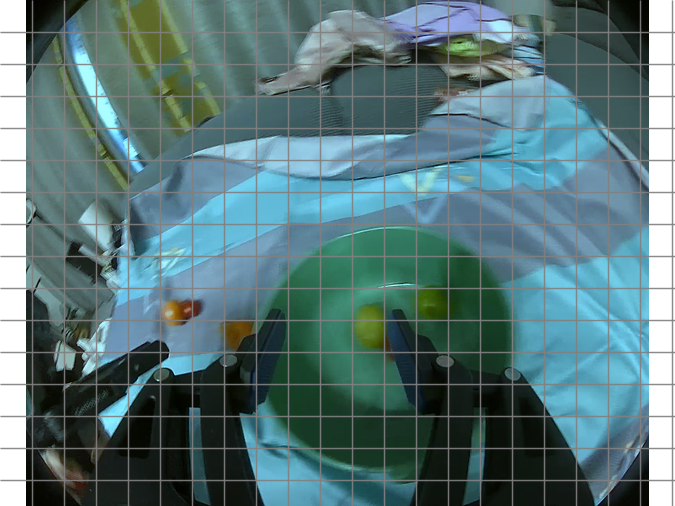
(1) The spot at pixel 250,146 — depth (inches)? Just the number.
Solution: 18.2
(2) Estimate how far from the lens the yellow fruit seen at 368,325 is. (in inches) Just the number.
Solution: 8.3
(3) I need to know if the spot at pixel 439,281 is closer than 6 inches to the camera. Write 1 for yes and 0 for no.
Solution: 0
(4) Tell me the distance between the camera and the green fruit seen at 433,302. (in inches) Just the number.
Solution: 8.2
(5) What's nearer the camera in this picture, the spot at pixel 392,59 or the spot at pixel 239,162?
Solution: spot at pixel 392,59
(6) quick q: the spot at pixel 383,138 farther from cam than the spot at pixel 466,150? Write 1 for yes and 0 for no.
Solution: 1
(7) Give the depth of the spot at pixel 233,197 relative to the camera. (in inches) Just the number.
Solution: 20.3
